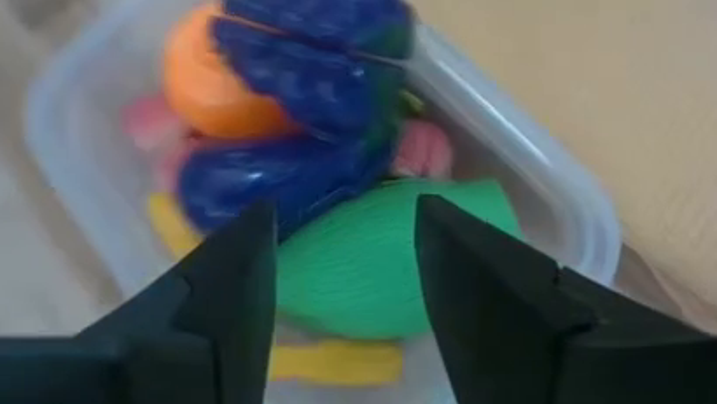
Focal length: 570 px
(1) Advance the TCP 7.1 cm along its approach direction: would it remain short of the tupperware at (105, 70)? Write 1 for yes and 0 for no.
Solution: 1
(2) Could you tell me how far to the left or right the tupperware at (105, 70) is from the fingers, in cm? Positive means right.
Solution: -7.7
